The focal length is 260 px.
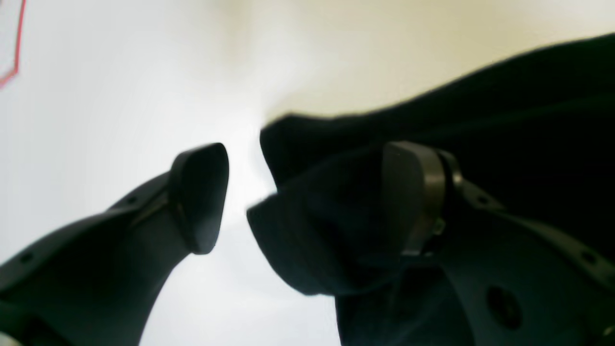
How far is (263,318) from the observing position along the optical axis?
0.170 m

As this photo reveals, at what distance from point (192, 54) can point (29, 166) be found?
7.81 inches

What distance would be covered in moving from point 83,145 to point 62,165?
3.1 cm

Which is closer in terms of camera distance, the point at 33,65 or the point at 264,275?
the point at 264,275

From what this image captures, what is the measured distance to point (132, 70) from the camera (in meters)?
0.207

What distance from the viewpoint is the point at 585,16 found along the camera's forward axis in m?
0.129

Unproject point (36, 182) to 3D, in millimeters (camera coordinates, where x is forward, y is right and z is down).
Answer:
(235, -253, 6)

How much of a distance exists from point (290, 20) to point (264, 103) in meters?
0.057

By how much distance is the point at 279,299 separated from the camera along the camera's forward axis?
16.7 cm

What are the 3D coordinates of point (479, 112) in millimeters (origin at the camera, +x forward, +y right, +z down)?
(124, 80, -30)

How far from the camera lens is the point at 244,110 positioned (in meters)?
0.179

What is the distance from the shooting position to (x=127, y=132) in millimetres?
207

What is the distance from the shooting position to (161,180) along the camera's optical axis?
8.2cm

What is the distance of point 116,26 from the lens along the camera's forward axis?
21.4cm

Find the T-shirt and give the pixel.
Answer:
[331,226]

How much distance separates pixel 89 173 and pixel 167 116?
0.300ft

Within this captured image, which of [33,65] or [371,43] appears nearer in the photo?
[371,43]

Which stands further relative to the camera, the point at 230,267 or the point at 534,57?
the point at 230,267
